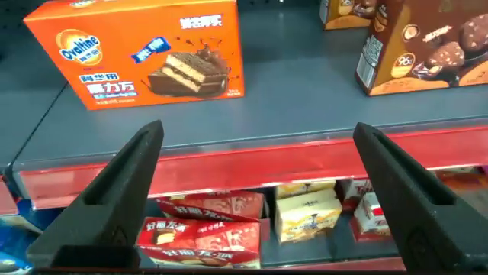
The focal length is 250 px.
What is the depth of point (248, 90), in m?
0.299
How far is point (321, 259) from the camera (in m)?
0.558
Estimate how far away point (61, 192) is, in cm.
24.8
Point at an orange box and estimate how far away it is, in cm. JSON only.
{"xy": [141, 53], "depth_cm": 25.7}
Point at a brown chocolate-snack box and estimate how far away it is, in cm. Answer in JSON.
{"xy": [424, 53], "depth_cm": 22.9}
